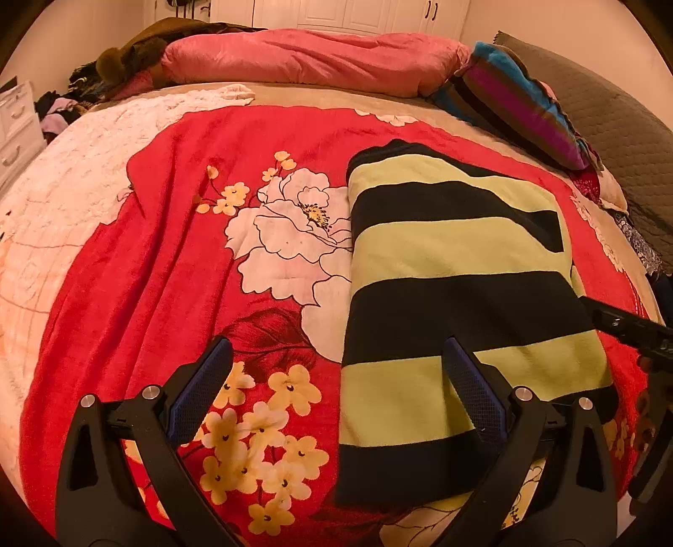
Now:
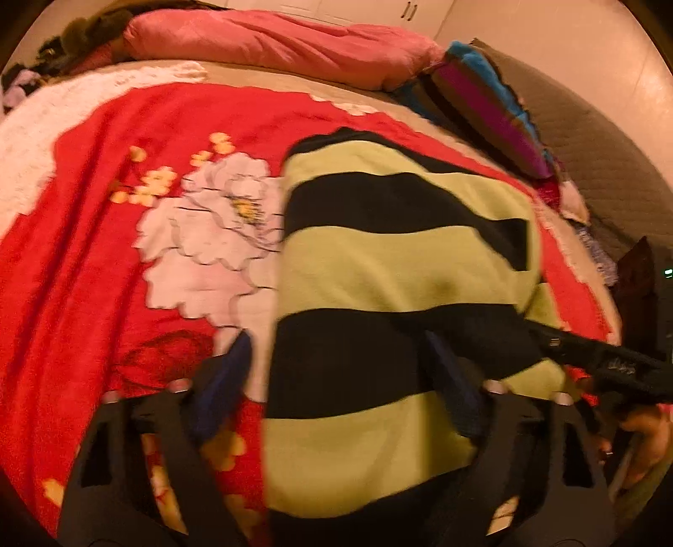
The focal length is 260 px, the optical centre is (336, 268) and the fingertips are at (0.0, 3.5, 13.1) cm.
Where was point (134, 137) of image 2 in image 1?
[206, 158]
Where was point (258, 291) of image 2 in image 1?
[331, 278]
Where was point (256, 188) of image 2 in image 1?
[321, 197]
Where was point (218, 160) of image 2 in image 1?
[285, 175]
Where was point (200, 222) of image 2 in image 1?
[278, 226]
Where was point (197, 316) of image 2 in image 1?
[284, 297]
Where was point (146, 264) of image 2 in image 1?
[237, 260]
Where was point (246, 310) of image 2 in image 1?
[322, 292]
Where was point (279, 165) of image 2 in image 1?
[339, 177]
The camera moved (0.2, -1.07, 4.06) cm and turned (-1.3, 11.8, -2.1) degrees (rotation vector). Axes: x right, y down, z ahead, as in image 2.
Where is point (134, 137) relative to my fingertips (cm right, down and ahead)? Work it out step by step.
Match in image 1: (206, 158)
Lens distortion: too large to triangulate
Depth by eye ~ 15.8 cm
Right of the camera ~ -18.3 cm
Down from the camera ~ -11.8 cm
Offset = (right, down, depth) - fingertips = (-18.3, -11.8, 15.8) - (0.0, 3.5, 13.1) = (-18.3, -15.3, 2.7) cm
If I closed now, would that point be between the fingertips? no
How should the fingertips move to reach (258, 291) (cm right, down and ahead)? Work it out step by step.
Match in image 1: (331, 278)
Lens distortion: small
Without the rotation = (331, 278) rotated by (1.3, -11.8, 2.1) degrees = (276, 271)
Parallax in y = 271 - 291 = -20 px
Pixels from centre = 271 - 268 = 3 px
Depth = (focal length * move down - pixels from centre * move ahead) / parallax = (260 * (-1.07) - 3 * 4.06) / (-20) = (-278.2 - 12.18) / (-20) = -290.38 / (-20) = 14.5 cm
Right of the camera ~ -4.5 cm
Down from the camera ~ 1.4 cm
Offset = (right, down, depth) - fingertips = (-4.5, 1.4, 14.5) - (0.0, 3.5, 13.1) = (-4.5, -2.1, 1.4) cm
If I closed now, would that point be between the fingertips? no
